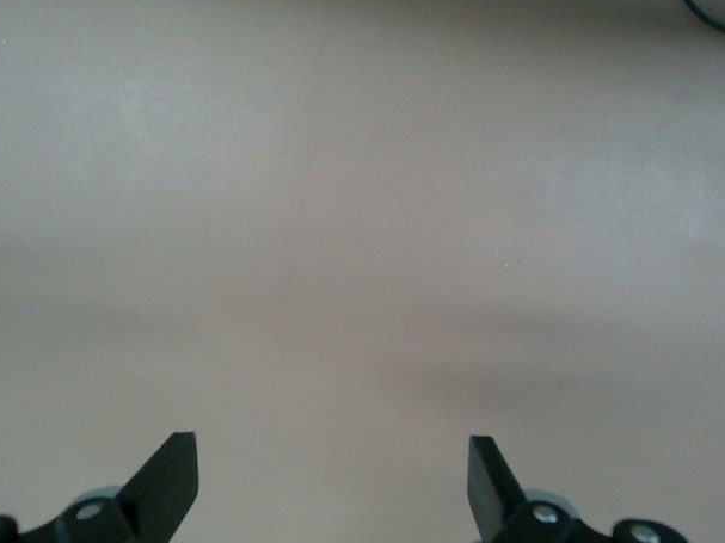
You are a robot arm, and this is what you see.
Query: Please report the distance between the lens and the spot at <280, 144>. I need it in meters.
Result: Estimated at 0.522 m.
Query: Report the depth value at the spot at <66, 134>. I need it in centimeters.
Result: Its depth is about 51.5 cm.
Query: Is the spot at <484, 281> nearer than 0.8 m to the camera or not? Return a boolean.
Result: True
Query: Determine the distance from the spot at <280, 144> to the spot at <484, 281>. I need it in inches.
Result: Somewhere around 11.2 in.
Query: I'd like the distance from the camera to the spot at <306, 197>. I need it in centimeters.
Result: The spot at <306, 197> sits about 53.1 cm away.
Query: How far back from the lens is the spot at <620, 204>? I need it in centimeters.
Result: 53.8 cm from the camera.
